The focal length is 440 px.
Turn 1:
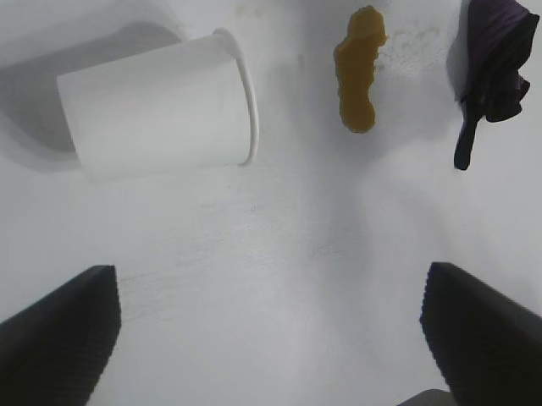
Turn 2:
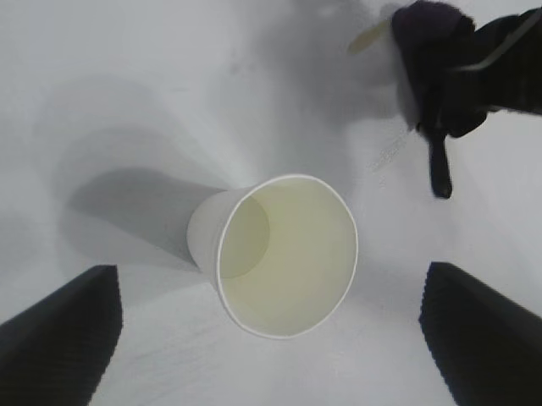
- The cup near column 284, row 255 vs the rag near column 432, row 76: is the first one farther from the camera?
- no
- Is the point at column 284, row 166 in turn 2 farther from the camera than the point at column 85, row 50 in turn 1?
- yes
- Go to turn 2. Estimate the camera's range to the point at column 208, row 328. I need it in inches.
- roughly 9.5 in
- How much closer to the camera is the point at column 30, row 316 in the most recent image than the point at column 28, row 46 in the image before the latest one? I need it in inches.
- 4.3 in
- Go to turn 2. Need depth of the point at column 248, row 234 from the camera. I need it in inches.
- roughly 9.9 in
